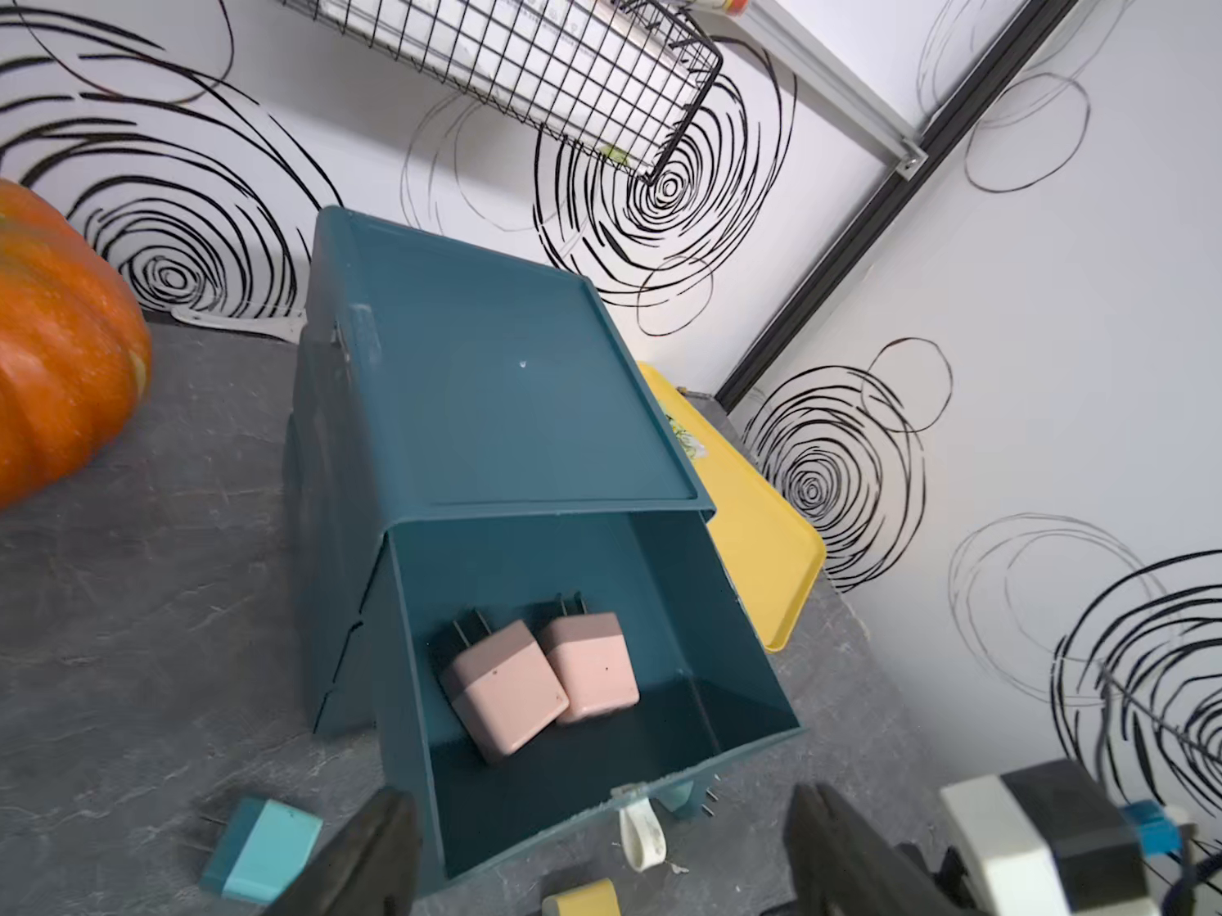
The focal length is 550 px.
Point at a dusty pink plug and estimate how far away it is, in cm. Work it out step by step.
Location: (501, 683)
Edges: (475, 644), (533, 736)
Size in the image = sqrt((533 - 475)^2 + (736 - 644)^2) = 109 px
Real size: about 4.5 cm
Depth = focal length * real size / size in the image = 550 * 4.5 / 109 = 22.7 cm
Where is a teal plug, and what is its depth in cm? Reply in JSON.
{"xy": [272, 833], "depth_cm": 29.5}
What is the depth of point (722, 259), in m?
0.747
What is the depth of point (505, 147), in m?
0.533
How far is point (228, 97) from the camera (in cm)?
42.3
